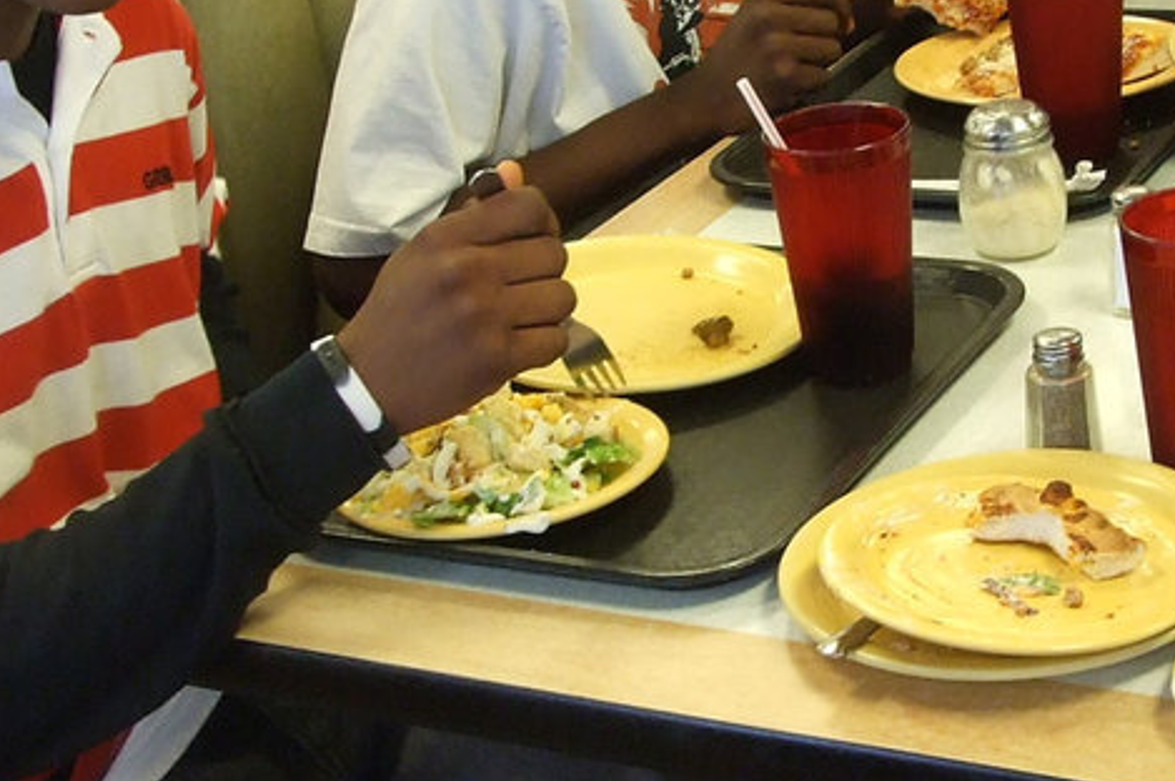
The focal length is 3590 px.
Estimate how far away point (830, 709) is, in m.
1.61
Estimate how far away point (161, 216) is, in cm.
203.1
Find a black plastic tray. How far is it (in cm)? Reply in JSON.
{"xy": [750, 456], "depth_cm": 182.6}
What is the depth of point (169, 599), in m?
1.67
